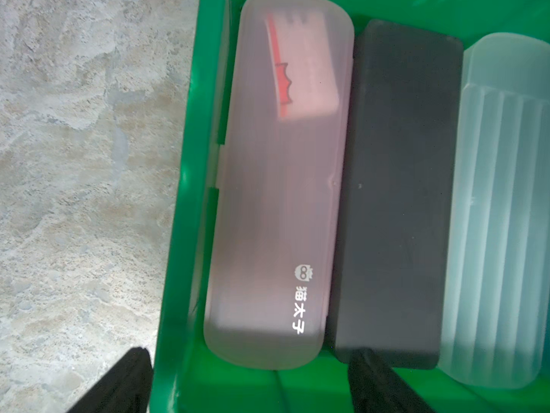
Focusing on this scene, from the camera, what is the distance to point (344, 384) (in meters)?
0.146

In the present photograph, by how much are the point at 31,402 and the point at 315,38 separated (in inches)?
10.73

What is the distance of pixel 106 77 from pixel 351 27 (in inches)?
6.34

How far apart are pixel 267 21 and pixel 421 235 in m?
0.152

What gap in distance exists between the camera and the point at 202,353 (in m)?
0.140

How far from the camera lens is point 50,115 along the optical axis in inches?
5.98

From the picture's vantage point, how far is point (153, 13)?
0.169 m

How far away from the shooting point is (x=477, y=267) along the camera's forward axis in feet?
0.575

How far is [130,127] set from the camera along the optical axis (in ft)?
0.529

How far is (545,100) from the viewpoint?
18.9 centimetres

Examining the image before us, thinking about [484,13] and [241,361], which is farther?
[484,13]

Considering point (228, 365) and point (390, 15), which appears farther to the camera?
point (390, 15)

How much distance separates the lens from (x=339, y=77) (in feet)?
0.541

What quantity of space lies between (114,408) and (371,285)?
0.135 m

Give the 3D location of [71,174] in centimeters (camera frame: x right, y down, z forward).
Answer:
(-13.1, -1.9, 15.2)

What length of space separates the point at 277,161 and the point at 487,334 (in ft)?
0.551

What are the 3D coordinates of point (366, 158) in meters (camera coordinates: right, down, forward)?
(0.054, -0.027, 0.160)

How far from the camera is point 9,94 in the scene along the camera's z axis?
0.485 ft

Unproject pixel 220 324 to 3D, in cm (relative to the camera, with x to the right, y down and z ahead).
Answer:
(-3.2, 6.4, 14.3)

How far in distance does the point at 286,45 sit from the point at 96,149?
0.440 ft

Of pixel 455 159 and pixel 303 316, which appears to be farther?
pixel 455 159
